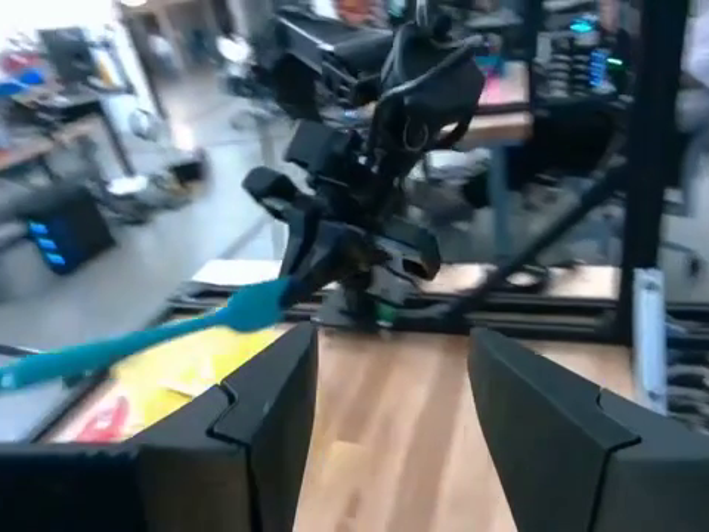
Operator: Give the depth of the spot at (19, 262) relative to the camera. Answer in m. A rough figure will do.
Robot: 3.22 meters.
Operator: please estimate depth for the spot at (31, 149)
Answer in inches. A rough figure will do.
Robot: 116 inches.
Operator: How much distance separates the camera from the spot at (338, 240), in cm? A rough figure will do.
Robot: 38 centimeters.
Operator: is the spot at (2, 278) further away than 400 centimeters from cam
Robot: No.
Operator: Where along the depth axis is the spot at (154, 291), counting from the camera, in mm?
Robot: 2854 millimeters.
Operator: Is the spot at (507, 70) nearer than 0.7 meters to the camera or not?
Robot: No.
